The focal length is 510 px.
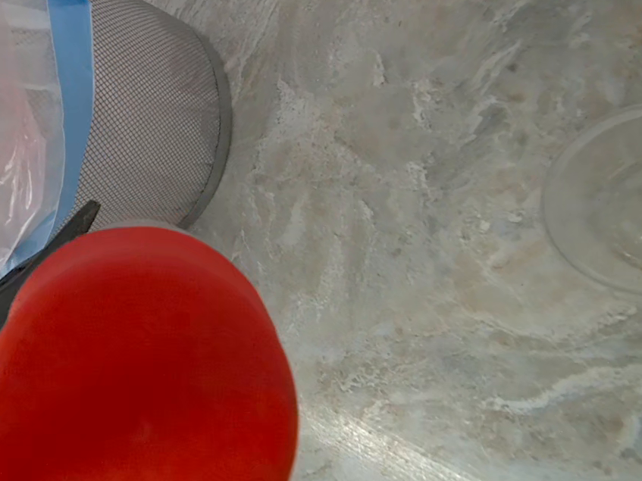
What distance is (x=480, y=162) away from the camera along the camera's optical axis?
0.369m

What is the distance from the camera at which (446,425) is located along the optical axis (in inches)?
14.93

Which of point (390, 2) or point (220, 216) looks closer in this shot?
point (390, 2)

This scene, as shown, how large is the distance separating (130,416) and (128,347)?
1.2 centimetres

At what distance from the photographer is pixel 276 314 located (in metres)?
0.441

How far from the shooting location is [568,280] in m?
0.349

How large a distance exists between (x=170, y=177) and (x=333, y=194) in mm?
130

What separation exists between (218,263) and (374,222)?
305 millimetres

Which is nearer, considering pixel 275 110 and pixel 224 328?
pixel 224 328

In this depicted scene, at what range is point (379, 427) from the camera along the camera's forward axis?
0.400m

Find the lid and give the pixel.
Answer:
[135,409]

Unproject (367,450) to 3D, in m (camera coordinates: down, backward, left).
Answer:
(0.143, -0.405, -0.028)

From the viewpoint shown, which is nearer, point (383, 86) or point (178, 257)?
point (178, 257)

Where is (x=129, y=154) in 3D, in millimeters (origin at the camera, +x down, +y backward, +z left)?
(-61, -360, 142)

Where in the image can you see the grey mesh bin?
(144, 95)

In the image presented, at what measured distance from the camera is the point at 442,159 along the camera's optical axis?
379mm

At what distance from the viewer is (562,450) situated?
1.153 feet

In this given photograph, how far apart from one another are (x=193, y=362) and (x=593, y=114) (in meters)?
0.309

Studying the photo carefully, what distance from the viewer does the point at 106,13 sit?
0.344 meters
